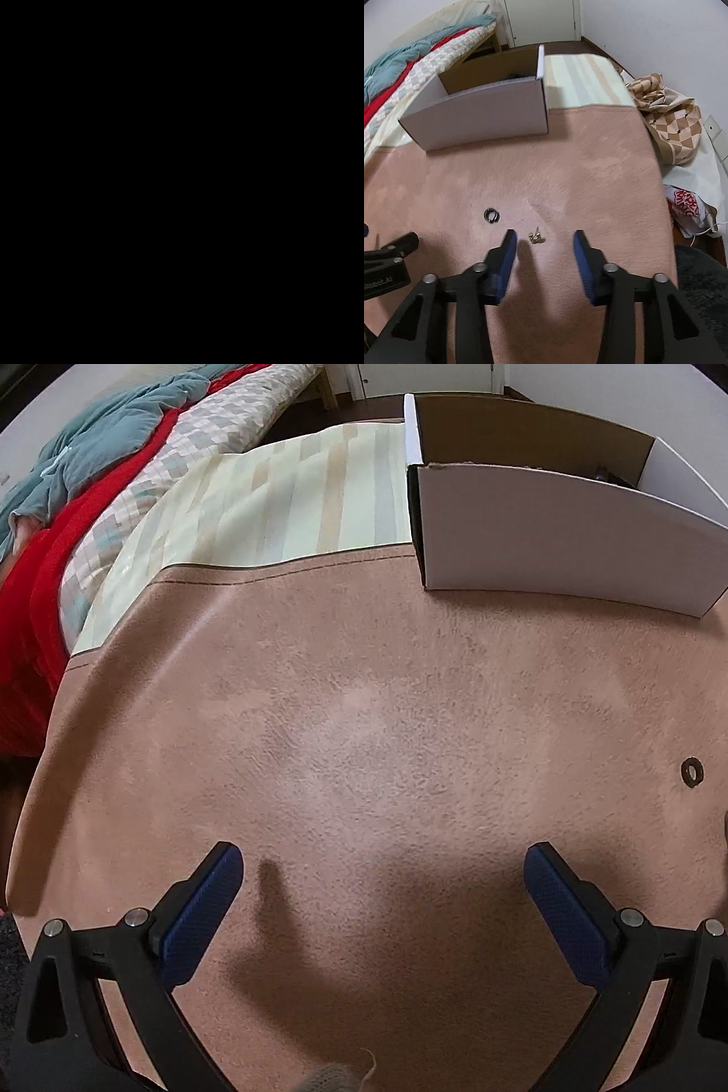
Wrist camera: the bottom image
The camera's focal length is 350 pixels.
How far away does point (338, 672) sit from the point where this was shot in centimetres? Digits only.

15.0

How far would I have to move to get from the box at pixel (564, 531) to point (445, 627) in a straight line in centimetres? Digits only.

7.1

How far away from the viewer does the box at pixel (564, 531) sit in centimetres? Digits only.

10.7

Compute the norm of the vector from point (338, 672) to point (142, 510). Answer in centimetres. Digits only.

35.5

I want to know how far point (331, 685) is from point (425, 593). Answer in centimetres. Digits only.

6.5

